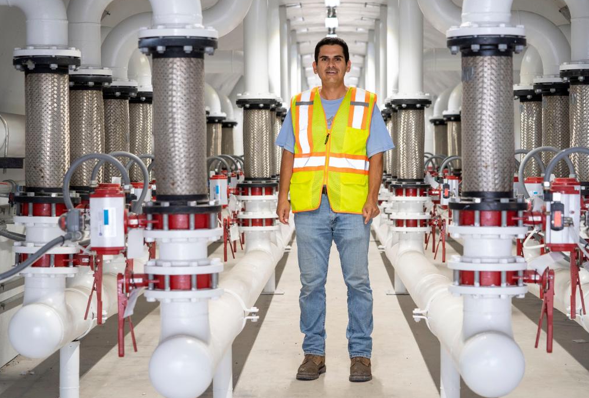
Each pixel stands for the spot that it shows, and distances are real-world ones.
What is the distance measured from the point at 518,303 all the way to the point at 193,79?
15.3 ft

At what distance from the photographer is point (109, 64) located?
601 centimetres

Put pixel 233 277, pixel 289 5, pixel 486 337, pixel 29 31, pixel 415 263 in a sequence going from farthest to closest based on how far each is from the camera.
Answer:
pixel 289 5, pixel 415 263, pixel 233 277, pixel 29 31, pixel 486 337

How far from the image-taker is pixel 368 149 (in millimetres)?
4087

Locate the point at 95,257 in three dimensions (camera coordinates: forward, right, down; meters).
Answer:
(3.82, -0.89, 0.26)

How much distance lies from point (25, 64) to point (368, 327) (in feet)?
6.79

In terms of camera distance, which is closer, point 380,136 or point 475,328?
point 475,328

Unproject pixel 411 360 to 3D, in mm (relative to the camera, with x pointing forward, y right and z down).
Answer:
(4919, 682, 943)

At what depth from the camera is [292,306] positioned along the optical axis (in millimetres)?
6758

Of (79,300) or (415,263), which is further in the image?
(415,263)

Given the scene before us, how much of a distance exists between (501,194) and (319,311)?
1.36 meters

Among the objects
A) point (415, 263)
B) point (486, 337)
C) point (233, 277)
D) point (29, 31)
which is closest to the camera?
point (486, 337)

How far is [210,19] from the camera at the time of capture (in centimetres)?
621

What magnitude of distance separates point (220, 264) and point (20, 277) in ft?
7.73

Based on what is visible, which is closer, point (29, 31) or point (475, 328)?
point (475, 328)

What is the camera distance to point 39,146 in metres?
3.98

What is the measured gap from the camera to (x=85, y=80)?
4838mm

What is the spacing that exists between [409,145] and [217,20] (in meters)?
2.22

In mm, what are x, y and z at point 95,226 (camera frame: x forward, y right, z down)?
(3256, -761, 103)

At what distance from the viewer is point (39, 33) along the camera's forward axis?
393 cm

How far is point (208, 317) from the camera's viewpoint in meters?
3.27

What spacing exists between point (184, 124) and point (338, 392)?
5.62 ft

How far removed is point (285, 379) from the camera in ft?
14.8
